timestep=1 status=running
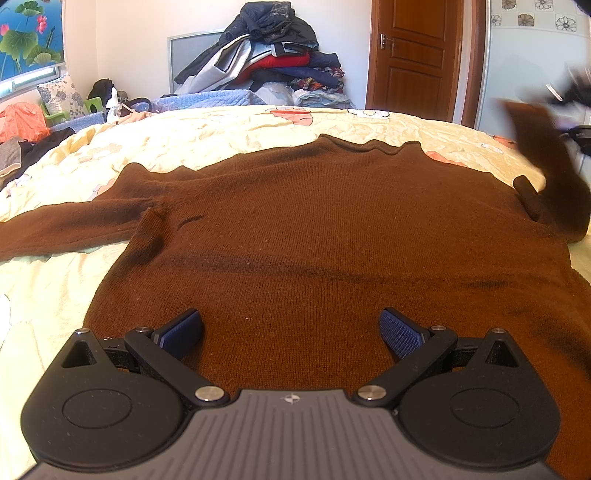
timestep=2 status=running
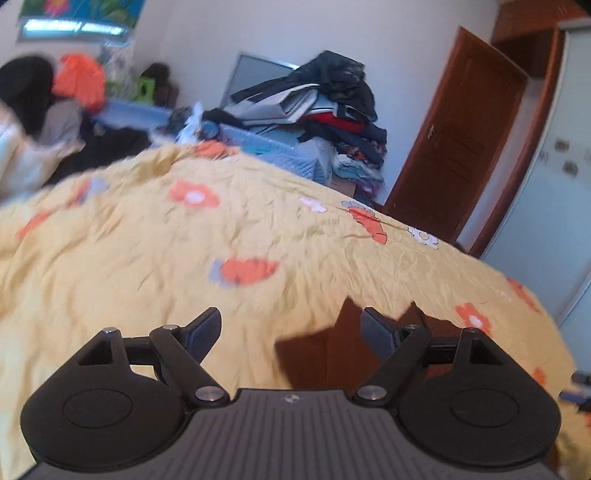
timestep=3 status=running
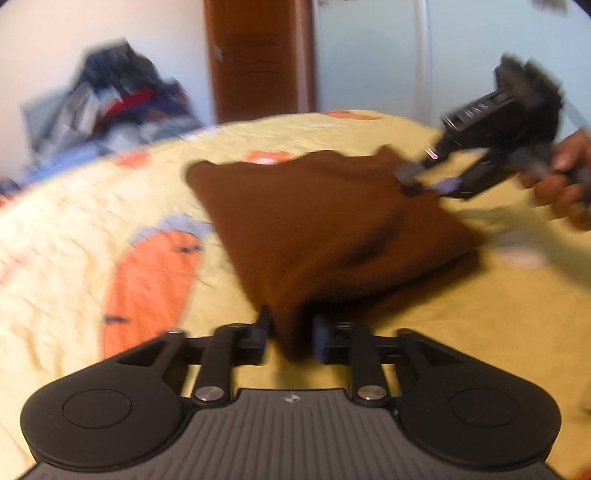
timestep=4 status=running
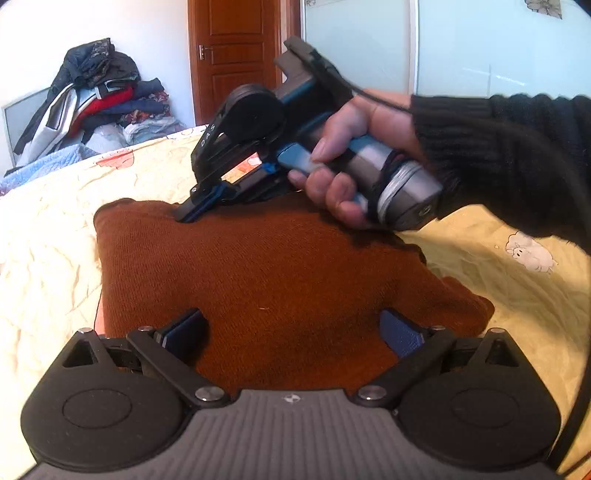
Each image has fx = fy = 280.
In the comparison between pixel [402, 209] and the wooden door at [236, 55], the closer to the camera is pixel [402, 209].
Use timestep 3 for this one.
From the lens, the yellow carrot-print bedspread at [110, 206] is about 342 millimetres away.
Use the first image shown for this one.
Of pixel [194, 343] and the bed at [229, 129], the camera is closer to pixel [194, 343].
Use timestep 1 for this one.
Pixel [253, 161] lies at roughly 302 millimetres from the camera.
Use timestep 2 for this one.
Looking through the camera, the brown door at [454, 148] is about 2193 millimetres away.
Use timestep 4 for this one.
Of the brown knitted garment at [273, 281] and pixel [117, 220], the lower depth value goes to the brown knitted garment at [273, 281].
